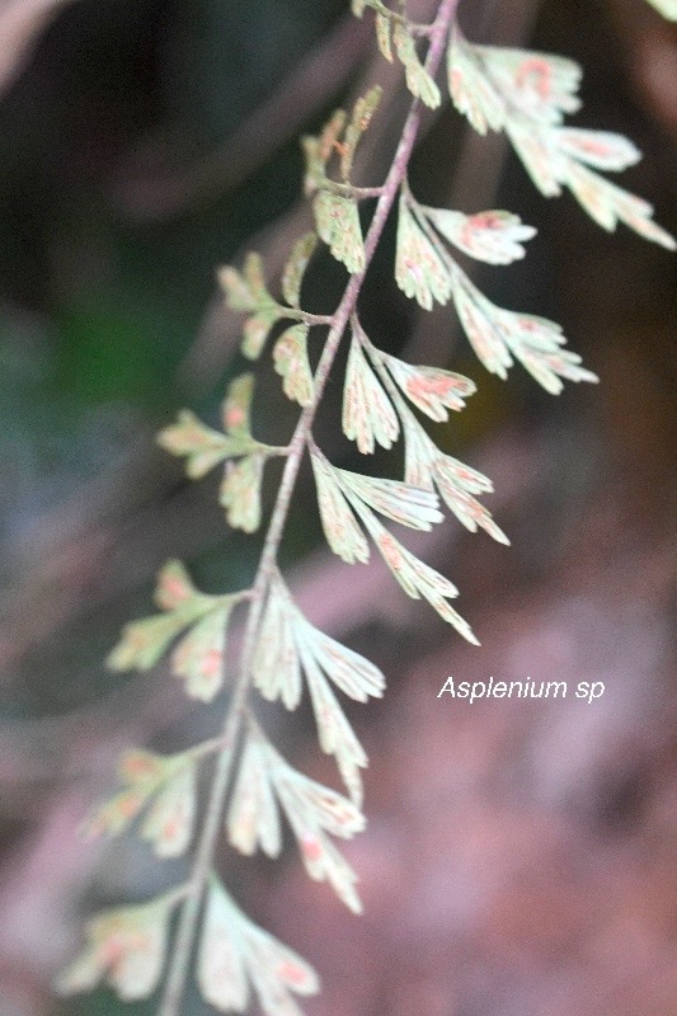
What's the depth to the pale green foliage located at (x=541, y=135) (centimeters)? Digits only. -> 11.9
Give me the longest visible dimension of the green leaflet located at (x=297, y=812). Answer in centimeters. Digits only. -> 1.9
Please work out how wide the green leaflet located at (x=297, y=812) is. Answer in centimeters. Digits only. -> 1.1
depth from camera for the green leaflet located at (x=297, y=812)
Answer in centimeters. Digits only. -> 14.4
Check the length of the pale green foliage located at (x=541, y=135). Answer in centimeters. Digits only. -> 2.7
